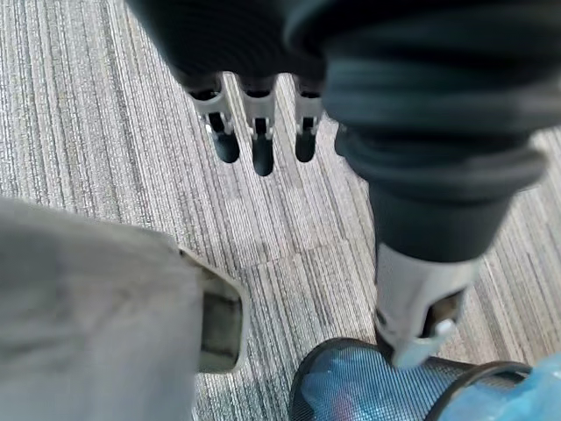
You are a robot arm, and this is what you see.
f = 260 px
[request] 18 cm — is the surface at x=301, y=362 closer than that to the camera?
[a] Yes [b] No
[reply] [b]
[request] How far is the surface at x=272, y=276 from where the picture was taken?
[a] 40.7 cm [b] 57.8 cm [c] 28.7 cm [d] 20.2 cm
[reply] [a]
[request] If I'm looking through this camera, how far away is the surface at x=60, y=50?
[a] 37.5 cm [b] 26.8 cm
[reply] [a]
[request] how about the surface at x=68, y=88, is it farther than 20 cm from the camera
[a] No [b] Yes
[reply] [b]
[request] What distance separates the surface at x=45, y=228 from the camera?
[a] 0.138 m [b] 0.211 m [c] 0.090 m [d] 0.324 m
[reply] [a]
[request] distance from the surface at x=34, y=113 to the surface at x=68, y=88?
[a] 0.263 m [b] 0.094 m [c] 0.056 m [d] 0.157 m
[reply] [c]
